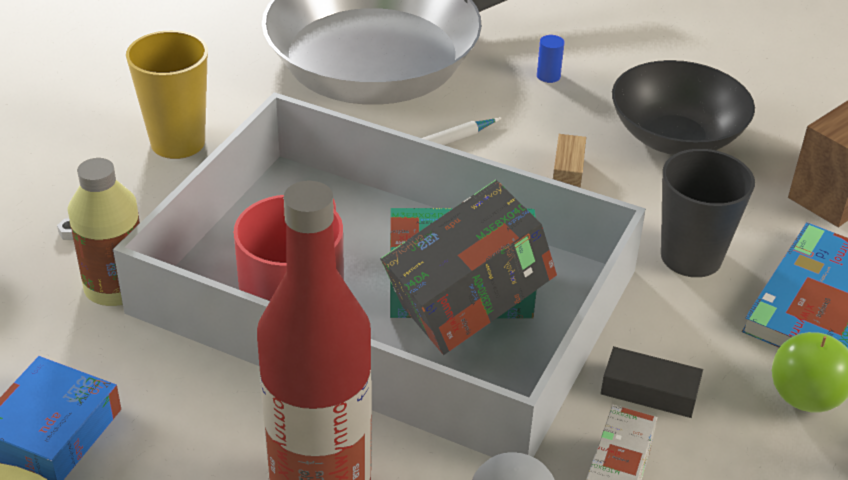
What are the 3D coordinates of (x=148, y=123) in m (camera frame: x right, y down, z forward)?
(-0.271, -0.115, 1.283)

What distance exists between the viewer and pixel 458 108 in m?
1.38

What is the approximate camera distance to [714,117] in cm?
136.7

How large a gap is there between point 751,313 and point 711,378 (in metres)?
0.08

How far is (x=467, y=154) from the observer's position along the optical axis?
1.20 meters

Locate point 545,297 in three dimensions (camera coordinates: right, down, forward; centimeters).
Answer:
(10.8, 5.1, 116.4)

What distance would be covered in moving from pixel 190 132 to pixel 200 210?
126 mm

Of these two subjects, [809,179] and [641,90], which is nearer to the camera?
[809,179]

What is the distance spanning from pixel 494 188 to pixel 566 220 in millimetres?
156

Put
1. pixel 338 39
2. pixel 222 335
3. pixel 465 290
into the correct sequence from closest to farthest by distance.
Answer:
pixel 465 290 → pixel 222 335 → pixel 338 39

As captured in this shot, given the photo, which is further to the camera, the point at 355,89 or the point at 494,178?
the point at 355,89

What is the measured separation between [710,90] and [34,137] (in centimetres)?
70.3

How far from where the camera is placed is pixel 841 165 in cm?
121.6

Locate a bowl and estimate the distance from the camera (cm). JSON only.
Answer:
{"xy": [682, 105], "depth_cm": 138.5}

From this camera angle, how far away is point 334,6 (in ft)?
4.97

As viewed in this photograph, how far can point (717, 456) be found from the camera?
3.397 ft

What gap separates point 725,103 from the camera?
136.4cm

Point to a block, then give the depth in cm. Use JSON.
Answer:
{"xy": [651, 381], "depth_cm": 106.3}

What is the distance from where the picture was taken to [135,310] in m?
1.13
